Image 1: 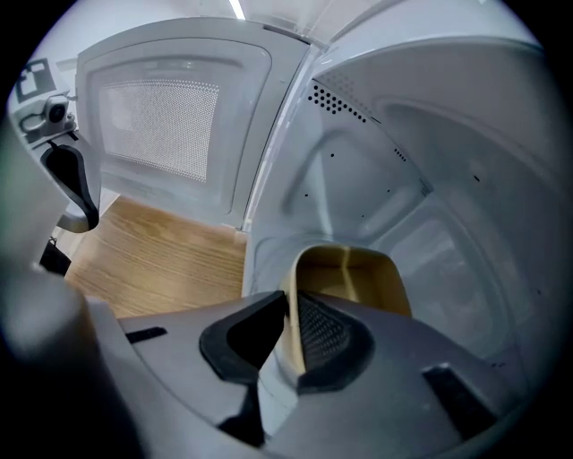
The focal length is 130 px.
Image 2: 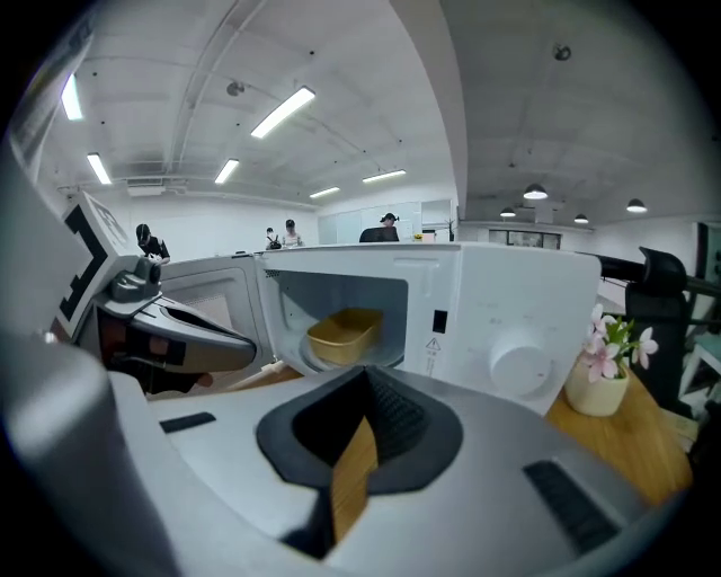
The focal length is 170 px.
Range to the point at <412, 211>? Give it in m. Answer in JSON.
{"value_m": 4.945}
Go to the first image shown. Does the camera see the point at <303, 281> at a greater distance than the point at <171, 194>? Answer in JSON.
{"value": false}
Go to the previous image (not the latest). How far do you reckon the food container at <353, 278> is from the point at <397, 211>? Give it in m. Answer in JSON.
{"value_m": 0.161}
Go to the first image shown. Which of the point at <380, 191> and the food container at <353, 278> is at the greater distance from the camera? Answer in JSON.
{"value": "point at <380, 191>"}
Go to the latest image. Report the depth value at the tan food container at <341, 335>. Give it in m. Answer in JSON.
{"value_m": 0.368}
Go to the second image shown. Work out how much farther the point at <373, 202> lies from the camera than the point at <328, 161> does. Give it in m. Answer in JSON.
{"value_m": 1.087}
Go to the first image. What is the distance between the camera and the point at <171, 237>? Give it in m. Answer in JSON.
{"value_m": 0.163}
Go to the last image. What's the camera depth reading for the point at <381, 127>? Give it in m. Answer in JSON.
{"value_m": 2.906}
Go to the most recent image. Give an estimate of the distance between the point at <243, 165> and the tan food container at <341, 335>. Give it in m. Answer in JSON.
{"value_m": 5.781}
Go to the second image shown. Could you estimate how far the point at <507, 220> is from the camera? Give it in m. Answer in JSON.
{"value_m": 4.707}
